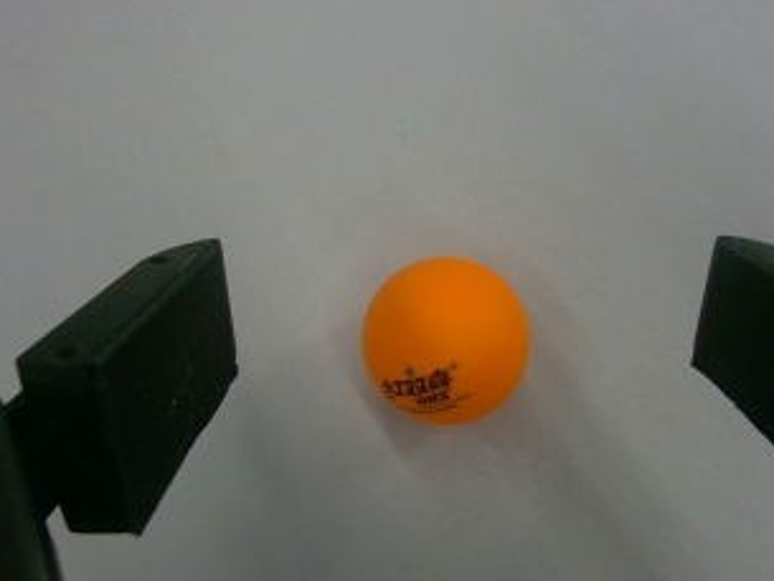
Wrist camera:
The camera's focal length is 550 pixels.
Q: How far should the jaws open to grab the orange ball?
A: 1.5 inches wide.
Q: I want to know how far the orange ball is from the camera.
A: The orange ball sits about 4.6 inches away.
